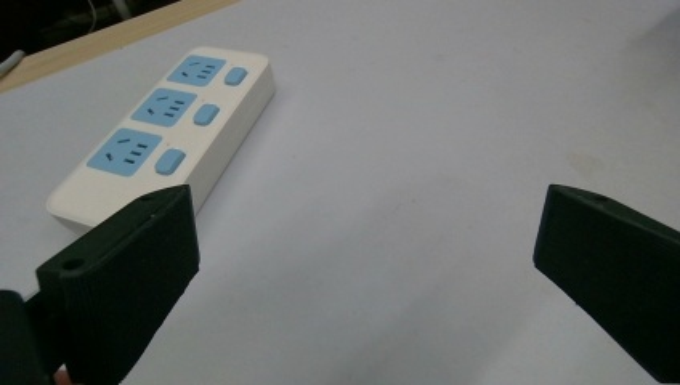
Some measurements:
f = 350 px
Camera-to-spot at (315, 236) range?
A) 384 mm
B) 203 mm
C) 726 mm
B
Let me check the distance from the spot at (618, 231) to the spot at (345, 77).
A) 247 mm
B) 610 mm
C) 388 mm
A
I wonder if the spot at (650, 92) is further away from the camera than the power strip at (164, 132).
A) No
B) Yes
B
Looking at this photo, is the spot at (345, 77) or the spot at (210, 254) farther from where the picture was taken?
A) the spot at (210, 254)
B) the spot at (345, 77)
B
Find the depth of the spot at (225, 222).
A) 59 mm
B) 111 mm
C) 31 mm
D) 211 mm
D
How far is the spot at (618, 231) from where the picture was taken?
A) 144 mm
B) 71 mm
B
